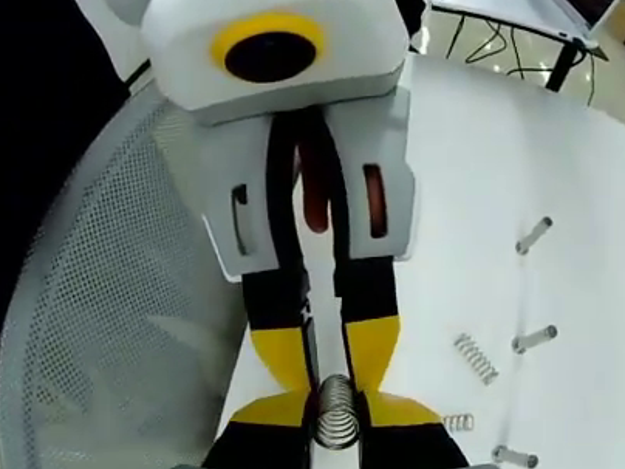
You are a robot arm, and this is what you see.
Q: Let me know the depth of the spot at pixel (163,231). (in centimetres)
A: 27.3 cm.
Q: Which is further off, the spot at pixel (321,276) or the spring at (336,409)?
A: The spot at pixel (321,276).
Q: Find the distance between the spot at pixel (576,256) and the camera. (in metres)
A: 0.288 m.
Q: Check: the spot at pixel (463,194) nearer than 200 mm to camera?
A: No.
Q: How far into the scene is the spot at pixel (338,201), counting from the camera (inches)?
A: 4.8 in.
